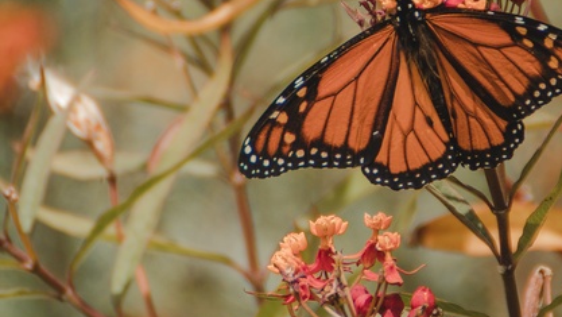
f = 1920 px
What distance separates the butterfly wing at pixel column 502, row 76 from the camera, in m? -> 0.523 m from the camera.
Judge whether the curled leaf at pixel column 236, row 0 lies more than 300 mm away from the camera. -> yes
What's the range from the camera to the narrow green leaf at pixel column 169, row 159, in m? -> Estimated at 0.567 m.
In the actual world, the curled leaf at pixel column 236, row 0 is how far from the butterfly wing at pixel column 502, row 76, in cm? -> roughly 8.9 cm
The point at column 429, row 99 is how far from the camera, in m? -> 0.524 m from the camera.
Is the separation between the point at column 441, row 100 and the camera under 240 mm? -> no
